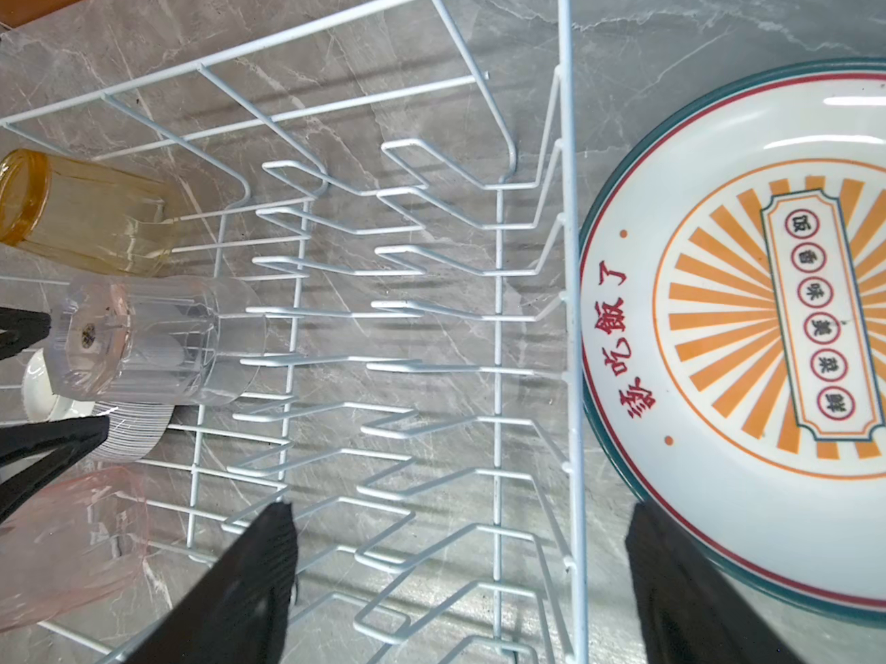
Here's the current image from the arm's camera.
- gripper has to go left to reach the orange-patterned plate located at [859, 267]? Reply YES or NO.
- NO.
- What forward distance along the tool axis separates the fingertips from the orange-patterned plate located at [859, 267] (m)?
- Still 0.107 metres.
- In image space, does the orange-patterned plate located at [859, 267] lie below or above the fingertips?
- In the 2D image, the orange-patterned plate located at [859, 267] is above the fingertips.
